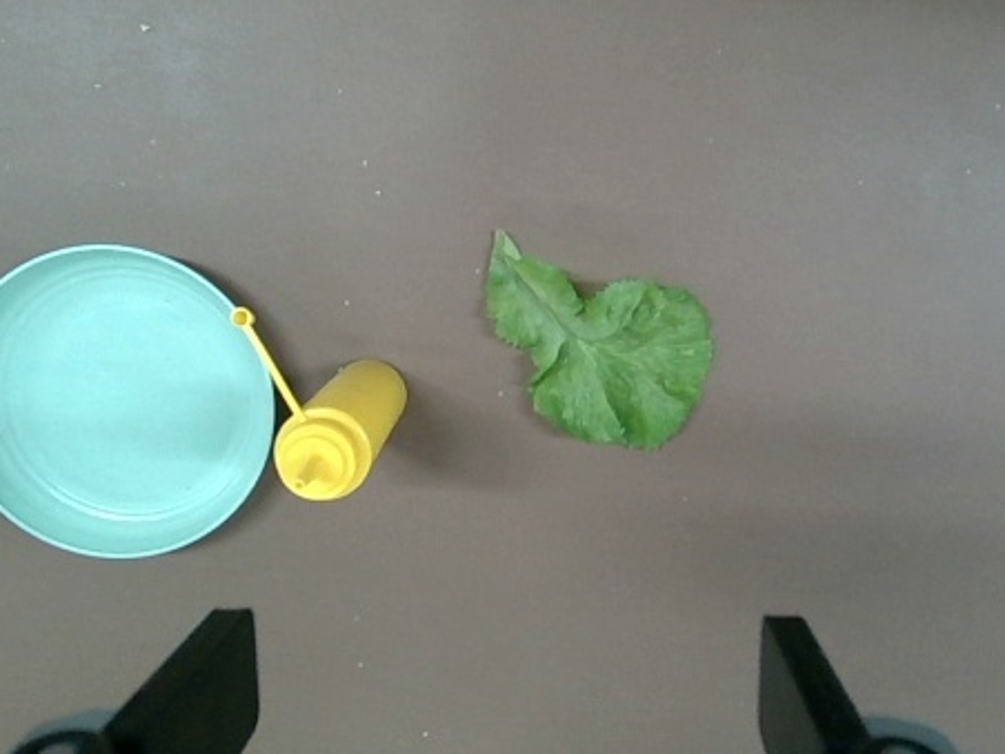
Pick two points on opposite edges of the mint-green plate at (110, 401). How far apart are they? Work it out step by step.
Actual size ≈ 19.9 cm
Edges: (35, 258), (179, 547)
Size in pixels = √((179 − 35)² + (547 − 258)²) = 323 px
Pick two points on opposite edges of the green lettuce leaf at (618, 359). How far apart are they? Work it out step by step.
Actual size ≈ 14.1 cm
Edges: (495, 320), (700, 386)
Size in pixels = √((700 − 495)² + (386 − 320)²) = 215 px
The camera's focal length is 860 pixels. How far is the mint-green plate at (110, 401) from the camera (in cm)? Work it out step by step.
Distance from the camera = focal length × actual size / size in pixels = 860 × 19.9 / 323 = 53.0 cm
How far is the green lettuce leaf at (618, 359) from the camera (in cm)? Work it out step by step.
Distance from the camera = focal length × actual size / size in pixels = 860 × 14.1 / 215 = 56.4 cm
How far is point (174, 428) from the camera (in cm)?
55.3
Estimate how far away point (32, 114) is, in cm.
53.0
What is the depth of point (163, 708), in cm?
11.7
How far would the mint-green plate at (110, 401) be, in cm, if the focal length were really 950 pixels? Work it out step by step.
Distance from the camera = focal length × actual size / size in pixels = 950 × 19.9 / 323 = 58.5 cm
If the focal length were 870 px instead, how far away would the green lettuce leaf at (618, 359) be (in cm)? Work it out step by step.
Distance from the camera = focal length × actual size / size in pixels = 870 × 14.1 / 215 = 57.1 cm
